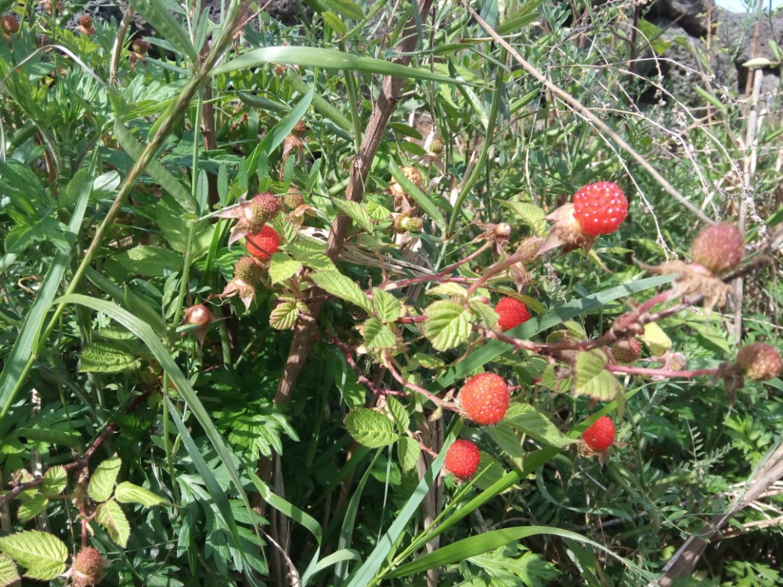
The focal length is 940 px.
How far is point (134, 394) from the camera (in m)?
0.353
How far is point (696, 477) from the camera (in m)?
0.428
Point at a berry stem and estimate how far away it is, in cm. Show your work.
Location: (660, 372)
Endpoints: (606, 369), (716, 373)
Size in the image = √((716 - 606)² + (373 - 369)²) = 110 px
Real size ≈ 3.2 cm
Distance = focal length · real size / size in the image = 940 · 3.2 / 110 = 27.3 cm
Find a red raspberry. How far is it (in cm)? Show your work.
Location: (600, 208)
Endpoints: (579, 223), (622, 192)
Size in the image = √((622 - 579)² + (223 - 192)²) = 53 px
Real size ≈ 1.4 cm
Distance = focal length · real size / size in the image = 940 · 1.4 / 53 = 24.8 cm
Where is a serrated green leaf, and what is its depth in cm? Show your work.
Location: (535, 425)
Endpoints: (508, 408), (569, 444)
Size in the image = √((569 - 508)² + (444 - 408)²) = 71 px
Real size ≈ 2.3 cm
Distance = focal length · real size / size in the image = 940 · 2.3 / 71 = 30.5 cm
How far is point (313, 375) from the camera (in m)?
0.382
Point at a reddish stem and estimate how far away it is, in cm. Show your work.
Location: (445, 270)
Endpoints: (398, 286), (491, 246)
Size in the image = √((491 - 398)² + (286 - 246)²) = 101 px
Real size ≈ 3.5 cm
Distance = focal length · real size / size in the image = 940 · 3.5 / 101 = 32.6 cm
